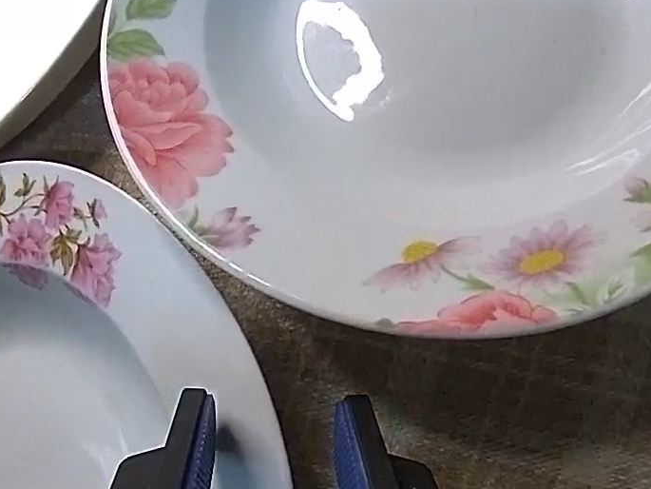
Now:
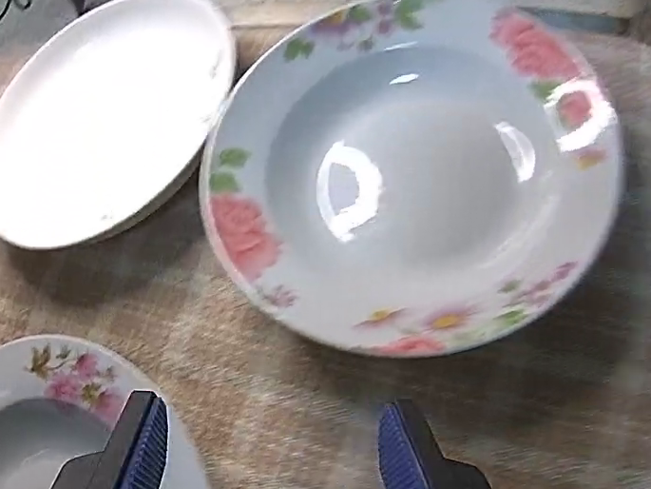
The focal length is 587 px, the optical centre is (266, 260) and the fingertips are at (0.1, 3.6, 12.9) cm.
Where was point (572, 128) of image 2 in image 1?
out of view
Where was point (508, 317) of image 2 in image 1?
out of view
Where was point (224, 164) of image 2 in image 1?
[135, 17]
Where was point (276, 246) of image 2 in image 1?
[223, 139]
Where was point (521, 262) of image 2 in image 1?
[648, 150]
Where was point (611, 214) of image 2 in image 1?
out of view
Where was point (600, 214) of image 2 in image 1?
out of view
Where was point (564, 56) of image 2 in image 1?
out of view
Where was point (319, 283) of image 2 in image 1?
[303, 198]
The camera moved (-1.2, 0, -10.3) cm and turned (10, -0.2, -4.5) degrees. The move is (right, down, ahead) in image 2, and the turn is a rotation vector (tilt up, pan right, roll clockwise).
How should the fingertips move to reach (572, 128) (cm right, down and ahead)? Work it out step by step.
In image 1: out of view, so can't triangulate
Estimated depth: about 21.8 cm
Right of the camera: about 12.9 cm
Down from the camera: about -5.5 cm
From the fingertips = (right, down, depth) - fingertips = (12.9, -5.5, 21.8) - (0.1, 3.6, 12.9) = (12.8, -9.1, 8.9) cm
Is that point where the fingertips would close? no
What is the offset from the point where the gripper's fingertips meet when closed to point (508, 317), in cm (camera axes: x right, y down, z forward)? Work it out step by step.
In image 1: out of view, so can't triangulate
Estimated depth: about 19.3 cm
Right of the camera: about 8.5 cm
Down from the camera: about 2.0 cm
From the fingertips = (right, down, depth) - fingertips = (8.5, 2.0, 19.3) - (0.1, 3.6, 12.9) = (8.4, -1.6, 6.4) cm
Is that point where the fingertips would close? no
